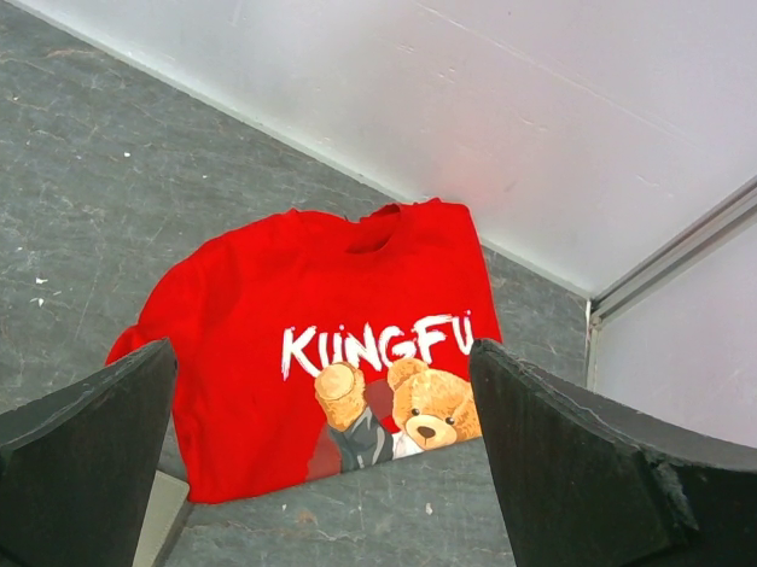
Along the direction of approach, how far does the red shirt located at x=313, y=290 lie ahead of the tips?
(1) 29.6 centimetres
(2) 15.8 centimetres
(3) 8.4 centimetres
1
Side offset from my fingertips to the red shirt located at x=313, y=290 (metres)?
left 0.014 metres
